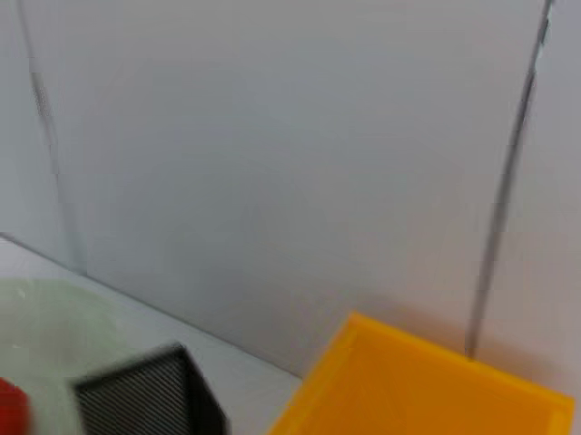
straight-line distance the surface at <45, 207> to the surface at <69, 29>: 21.5 centimetres
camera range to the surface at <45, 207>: 57.6 centimetres
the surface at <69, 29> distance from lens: 43.3 centimetres
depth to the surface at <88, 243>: 56.5 centimetres
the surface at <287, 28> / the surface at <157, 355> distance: 21.6 centimetres
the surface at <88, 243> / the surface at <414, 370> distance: 36.3 centimetres
